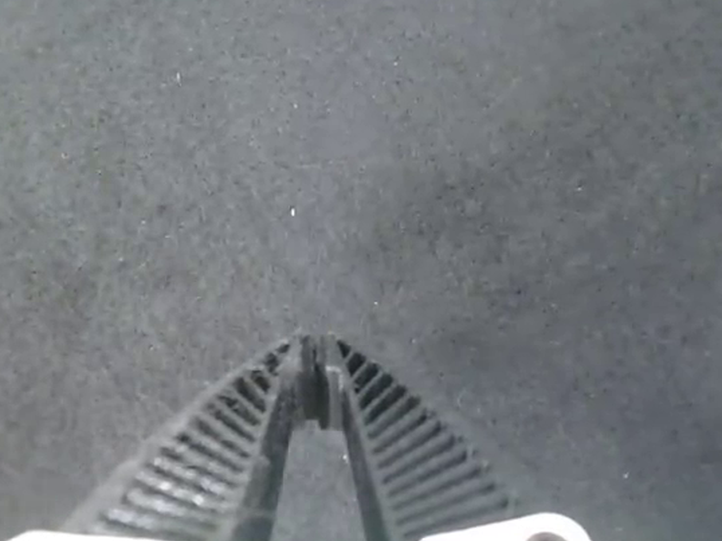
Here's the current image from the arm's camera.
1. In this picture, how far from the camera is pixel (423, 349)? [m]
0.146 m or so.
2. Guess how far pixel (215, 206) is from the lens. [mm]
The camera is 156 mm from pixel (215, 206).
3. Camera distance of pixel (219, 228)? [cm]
Maybe 15.6 cm.
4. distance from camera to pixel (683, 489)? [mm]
The camera is 136 mm from pixel (683, 489).
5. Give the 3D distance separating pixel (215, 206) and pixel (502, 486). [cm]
It's about 10.2 cm.
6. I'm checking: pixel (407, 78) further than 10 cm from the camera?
yes
